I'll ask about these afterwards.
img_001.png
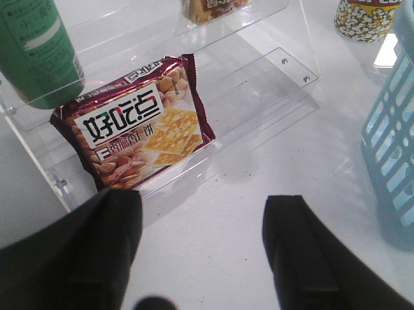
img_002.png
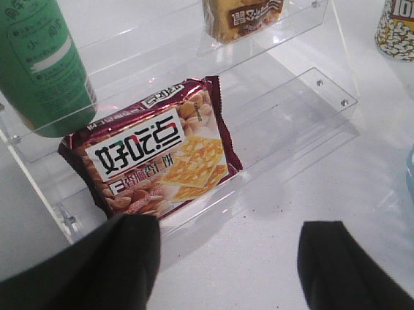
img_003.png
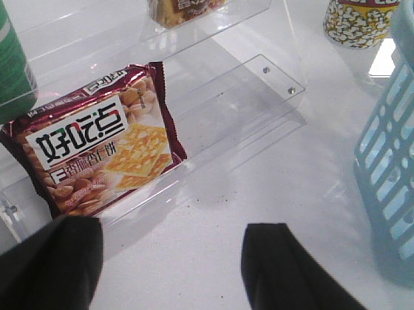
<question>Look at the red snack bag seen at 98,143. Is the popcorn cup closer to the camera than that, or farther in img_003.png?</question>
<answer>Farther.</answer>
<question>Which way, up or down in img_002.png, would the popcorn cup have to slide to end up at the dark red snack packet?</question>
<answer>Down.</answer>
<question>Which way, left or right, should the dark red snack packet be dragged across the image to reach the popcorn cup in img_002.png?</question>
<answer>Right.</answer>
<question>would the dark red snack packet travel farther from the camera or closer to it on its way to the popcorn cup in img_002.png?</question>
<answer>Farther.</answer>
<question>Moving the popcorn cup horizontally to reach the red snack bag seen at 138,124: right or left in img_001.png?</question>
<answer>Left.</answer>
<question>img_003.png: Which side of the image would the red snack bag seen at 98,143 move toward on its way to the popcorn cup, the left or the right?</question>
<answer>Right.</answer>
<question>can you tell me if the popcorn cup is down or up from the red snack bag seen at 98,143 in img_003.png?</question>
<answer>Up.</answer>
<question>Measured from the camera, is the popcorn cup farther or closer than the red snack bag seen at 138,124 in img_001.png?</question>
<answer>Farther.</answer>
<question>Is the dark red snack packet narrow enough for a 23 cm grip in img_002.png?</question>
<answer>Yes.</answer>
